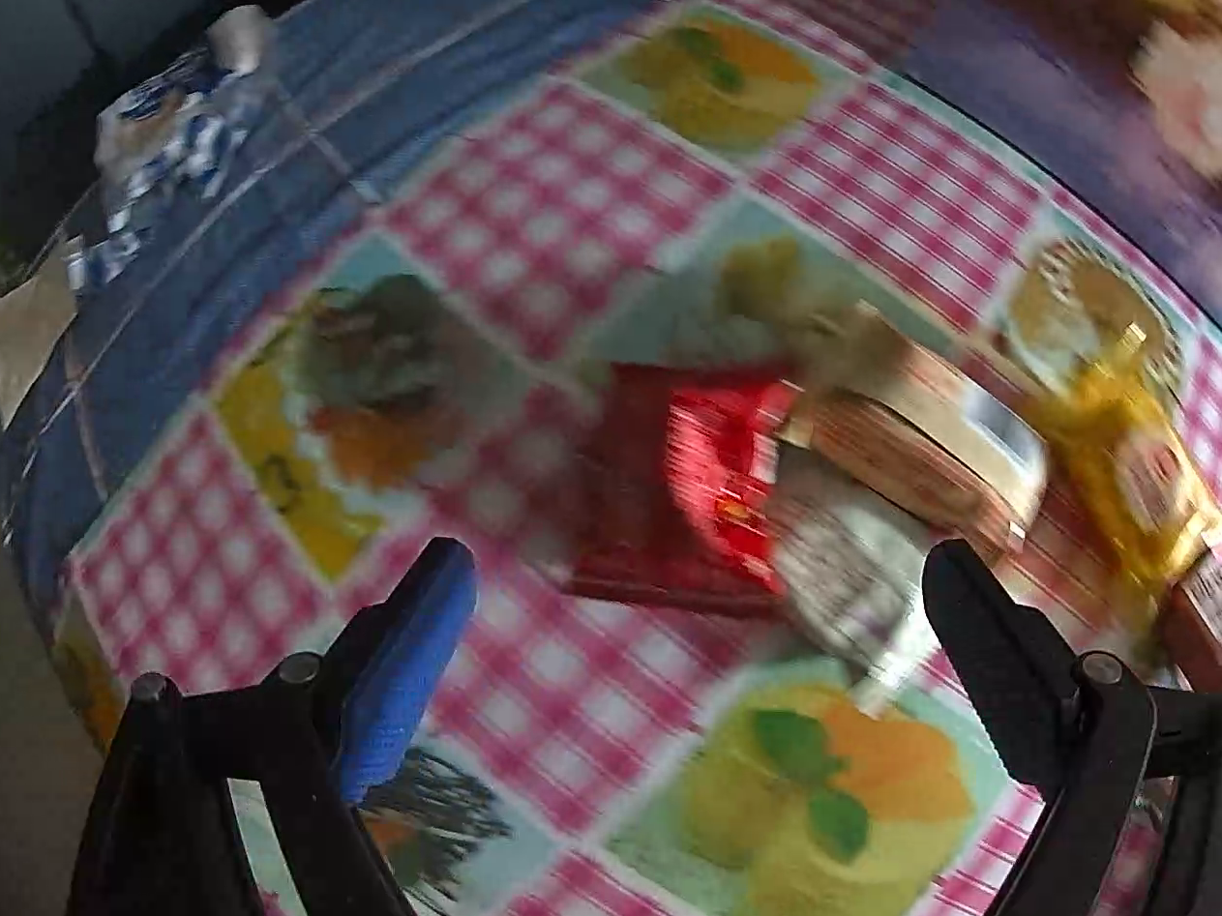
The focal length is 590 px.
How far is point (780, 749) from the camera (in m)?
0.17
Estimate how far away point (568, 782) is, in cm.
16.2
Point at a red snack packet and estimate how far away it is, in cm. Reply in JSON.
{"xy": [678, 453], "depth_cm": 16.9}
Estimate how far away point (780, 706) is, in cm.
17.7
